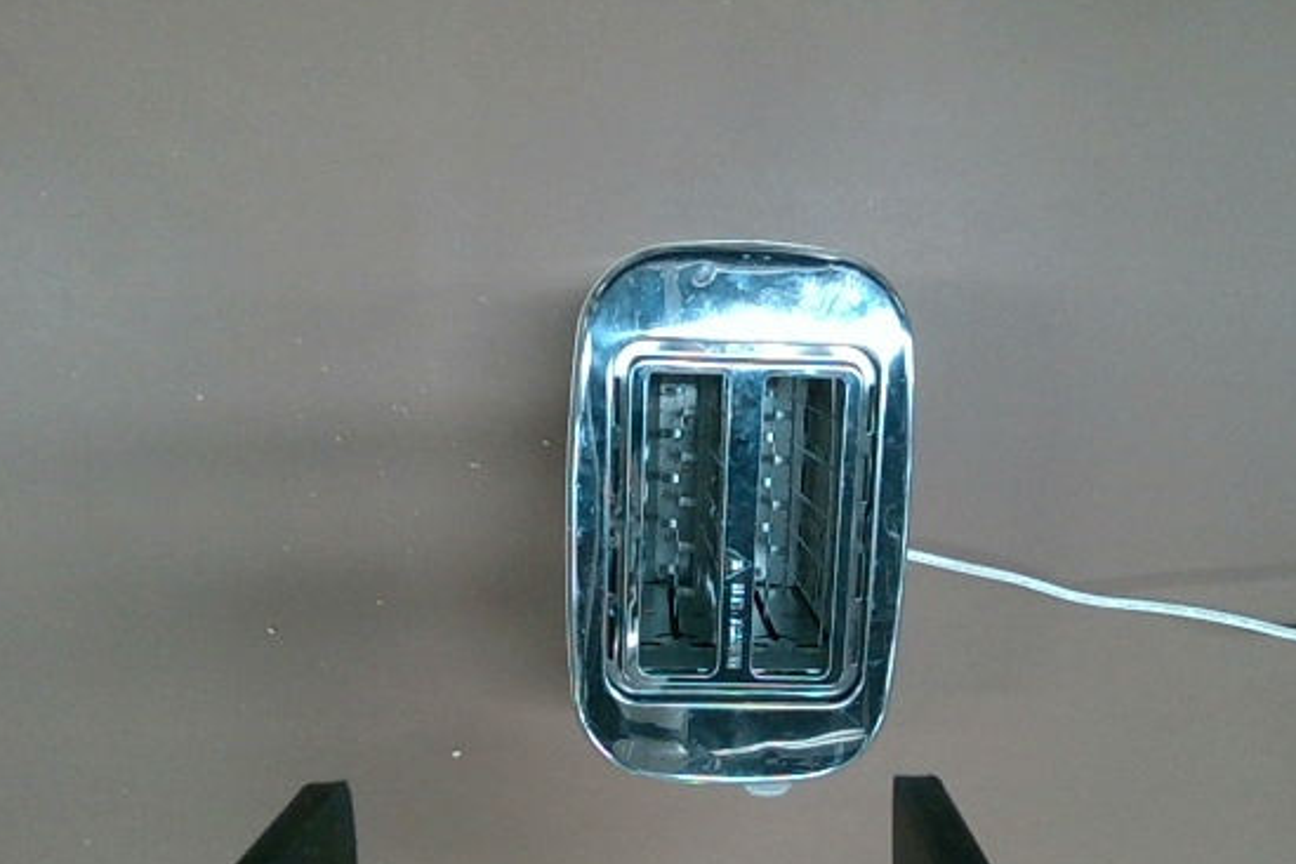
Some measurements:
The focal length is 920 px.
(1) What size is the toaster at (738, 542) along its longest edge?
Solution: 9.8 inches.
